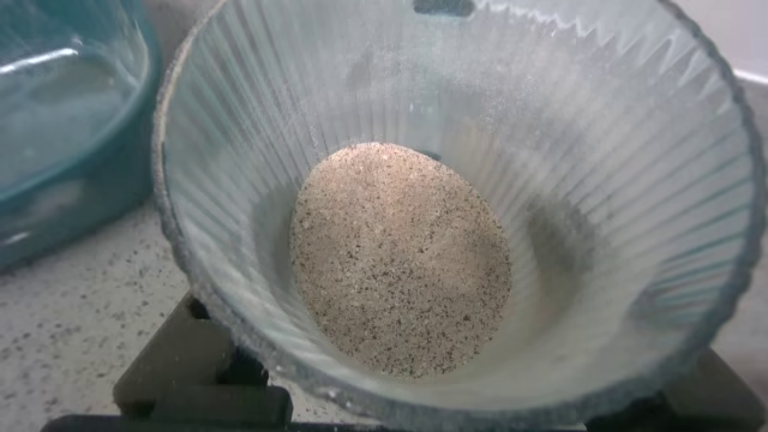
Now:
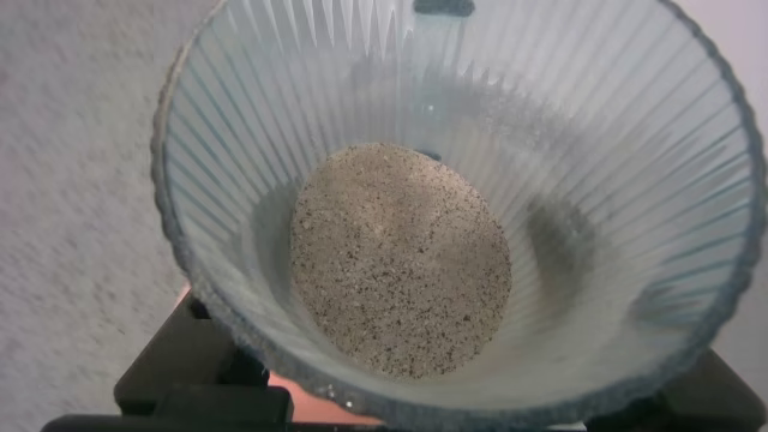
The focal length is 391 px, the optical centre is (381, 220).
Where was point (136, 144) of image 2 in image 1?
hidden
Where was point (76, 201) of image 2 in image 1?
hidden
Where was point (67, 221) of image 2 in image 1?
hidden
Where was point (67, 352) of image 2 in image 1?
out of view
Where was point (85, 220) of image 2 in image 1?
hidden
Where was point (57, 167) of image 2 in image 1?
hidden
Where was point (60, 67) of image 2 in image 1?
hidden
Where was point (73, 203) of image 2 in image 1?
hidden
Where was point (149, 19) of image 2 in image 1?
hidden
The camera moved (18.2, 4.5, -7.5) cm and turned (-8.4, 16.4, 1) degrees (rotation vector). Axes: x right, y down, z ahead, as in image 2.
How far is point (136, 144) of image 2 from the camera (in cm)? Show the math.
Match in image 1: hidden, so can't triangulate
Depth by eye: about 31.1 cm
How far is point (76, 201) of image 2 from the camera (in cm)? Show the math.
Match in image 1: hidden, so can't triangulate
Depth by eye: about 28.6 cm
